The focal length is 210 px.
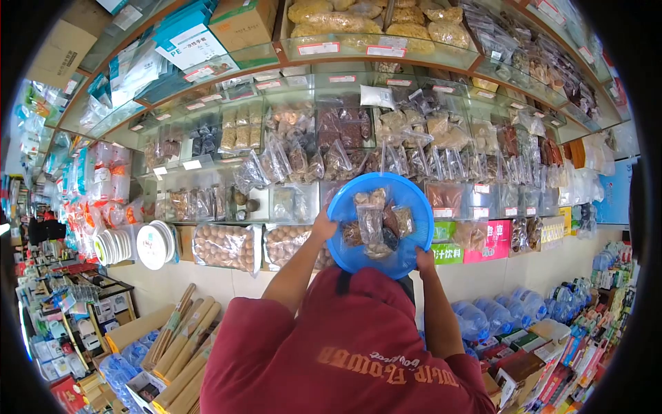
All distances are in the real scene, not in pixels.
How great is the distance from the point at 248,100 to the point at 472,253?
3.854 feet

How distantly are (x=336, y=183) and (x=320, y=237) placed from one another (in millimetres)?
274

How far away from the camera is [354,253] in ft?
2.451

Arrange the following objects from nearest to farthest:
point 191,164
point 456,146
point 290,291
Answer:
point 290,291, point 456,146, point 191,164

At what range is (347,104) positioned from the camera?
718 millimetres

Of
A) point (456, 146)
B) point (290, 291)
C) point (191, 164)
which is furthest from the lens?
point (191, 164)

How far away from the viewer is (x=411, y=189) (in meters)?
0.667

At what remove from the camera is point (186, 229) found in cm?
96.1

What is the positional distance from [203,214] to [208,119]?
45.5cm

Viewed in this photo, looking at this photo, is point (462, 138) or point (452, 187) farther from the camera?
point (452, 187)

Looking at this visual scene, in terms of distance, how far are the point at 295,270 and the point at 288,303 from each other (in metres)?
0.080

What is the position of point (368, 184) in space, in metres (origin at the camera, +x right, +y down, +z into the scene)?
(0.157, -0.095, 0.715)

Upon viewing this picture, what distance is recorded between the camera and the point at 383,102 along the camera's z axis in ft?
2.100

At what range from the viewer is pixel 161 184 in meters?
0.896

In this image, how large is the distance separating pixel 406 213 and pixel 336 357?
0.567 m

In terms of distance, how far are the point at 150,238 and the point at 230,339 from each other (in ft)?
2.999

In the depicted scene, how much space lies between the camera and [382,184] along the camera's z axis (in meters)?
0.711

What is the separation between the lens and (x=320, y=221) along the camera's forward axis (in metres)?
0.647

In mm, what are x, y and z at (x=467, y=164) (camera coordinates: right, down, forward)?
(528, -173, 623)

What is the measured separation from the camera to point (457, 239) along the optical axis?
0.771m

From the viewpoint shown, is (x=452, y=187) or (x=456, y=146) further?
(x=452, y=187)

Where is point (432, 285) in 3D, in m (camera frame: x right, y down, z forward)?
(0.305, 0.203, 0.504)
